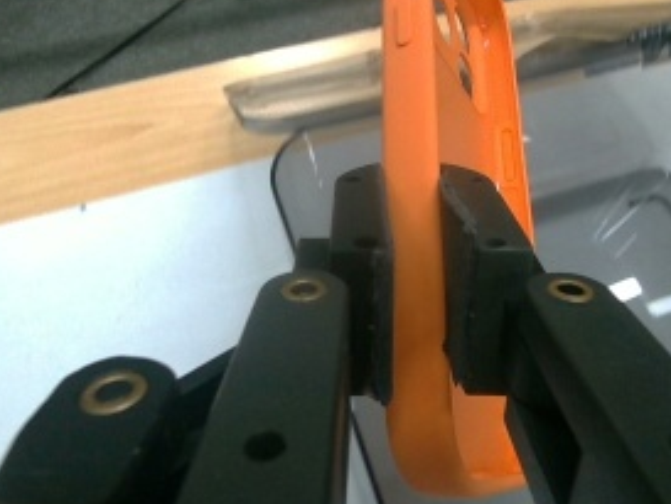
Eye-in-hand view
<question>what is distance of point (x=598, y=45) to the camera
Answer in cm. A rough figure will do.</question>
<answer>21</answer>
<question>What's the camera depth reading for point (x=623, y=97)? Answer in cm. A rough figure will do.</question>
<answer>32</answer>
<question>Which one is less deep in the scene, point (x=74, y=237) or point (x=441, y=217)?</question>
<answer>point (x=441, y=217)</answer>
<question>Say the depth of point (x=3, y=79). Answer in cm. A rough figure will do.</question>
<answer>122</answer>
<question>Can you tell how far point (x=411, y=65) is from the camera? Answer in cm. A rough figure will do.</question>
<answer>12</answer>
